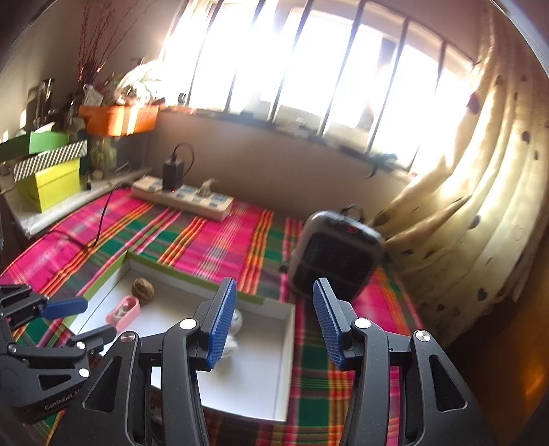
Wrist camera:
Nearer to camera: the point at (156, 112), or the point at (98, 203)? the point at (98, 203)
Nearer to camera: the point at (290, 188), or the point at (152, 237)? the point at (152, 237)
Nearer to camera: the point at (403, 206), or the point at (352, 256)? the point at (352, 256)
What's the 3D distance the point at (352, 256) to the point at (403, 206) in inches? 12.7 inches
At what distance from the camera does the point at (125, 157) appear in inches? 19.3 inches
